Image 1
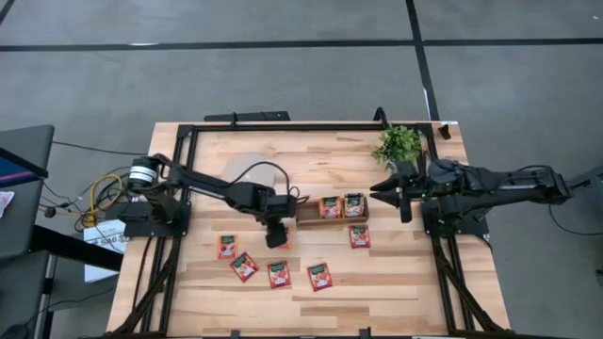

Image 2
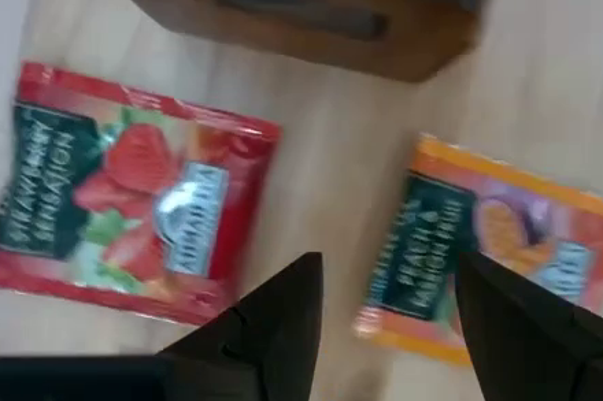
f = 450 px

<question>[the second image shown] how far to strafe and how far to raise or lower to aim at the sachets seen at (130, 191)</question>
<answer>Correction is 7 centimeters left and 1 centimeter up.</answer>
